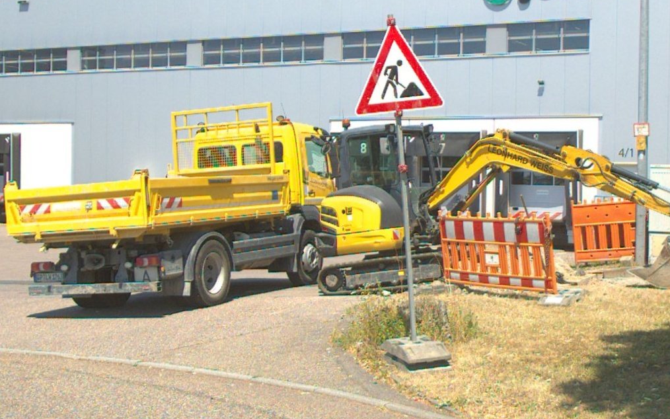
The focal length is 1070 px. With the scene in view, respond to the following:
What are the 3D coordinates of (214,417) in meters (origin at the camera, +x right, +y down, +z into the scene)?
(-0.89, 1.46, 7.92)

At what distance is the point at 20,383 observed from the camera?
10027mm

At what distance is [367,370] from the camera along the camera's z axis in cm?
972

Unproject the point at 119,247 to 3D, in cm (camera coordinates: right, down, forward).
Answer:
(-308, 52, 1545)

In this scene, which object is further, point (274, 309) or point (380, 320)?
point (274, 309)

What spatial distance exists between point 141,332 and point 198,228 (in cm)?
335

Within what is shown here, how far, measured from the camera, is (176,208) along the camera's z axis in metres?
15.1

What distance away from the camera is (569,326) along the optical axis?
36.4 feet

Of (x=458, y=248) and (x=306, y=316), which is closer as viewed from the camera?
(x=306, y=316)

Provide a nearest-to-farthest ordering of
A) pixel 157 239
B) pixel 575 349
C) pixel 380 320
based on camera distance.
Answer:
1. pixel 575 349
2. pixel 380 320
3. pixel 157 239

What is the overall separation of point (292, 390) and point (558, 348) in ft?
8.21

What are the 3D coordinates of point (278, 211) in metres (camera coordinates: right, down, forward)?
(-0.92, 0.04, 17.68)

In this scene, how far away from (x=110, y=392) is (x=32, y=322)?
652cm

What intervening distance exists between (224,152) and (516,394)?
11.4m

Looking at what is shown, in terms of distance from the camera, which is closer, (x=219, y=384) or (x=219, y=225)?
(x=219, y=384)

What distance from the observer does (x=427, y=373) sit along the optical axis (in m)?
9.06

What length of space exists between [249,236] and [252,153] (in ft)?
6.33

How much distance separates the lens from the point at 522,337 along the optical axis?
10.5m

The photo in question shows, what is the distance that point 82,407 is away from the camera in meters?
8.46

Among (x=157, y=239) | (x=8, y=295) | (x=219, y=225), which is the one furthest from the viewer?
(x=8, y=295)

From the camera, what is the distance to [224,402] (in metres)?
8.68

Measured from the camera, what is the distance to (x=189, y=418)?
7.84m

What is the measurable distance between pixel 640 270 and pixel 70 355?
720cm
